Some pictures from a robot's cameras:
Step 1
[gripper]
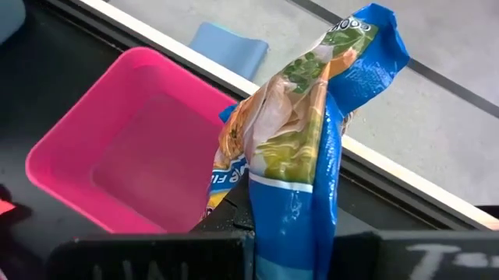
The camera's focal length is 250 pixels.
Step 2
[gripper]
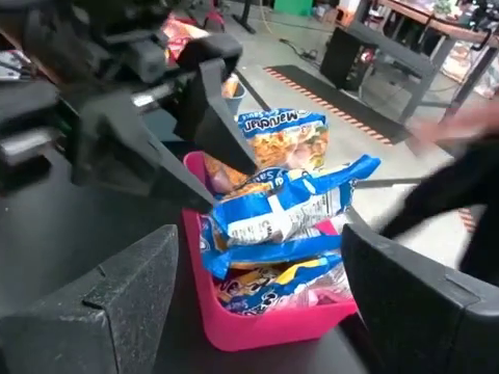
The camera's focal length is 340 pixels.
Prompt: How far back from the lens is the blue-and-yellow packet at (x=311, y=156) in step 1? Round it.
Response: 3 inches

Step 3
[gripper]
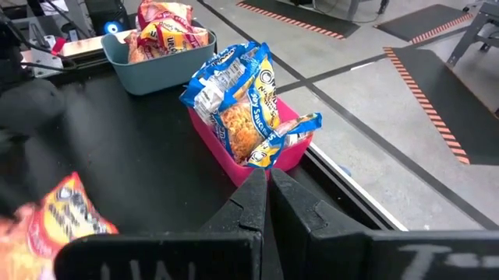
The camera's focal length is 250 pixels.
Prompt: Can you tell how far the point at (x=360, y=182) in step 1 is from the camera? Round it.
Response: 10 inches

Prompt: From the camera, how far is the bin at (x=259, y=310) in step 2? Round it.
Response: 9 inches

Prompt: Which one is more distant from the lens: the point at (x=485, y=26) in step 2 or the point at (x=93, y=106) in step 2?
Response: The point at (x=485, y=26) in step 2

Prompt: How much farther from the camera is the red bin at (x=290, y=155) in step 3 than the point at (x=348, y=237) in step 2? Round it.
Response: 10 inches

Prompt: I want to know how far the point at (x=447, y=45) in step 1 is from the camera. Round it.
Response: 58 inches

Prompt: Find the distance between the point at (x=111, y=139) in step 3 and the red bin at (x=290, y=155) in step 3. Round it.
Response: 11 inches

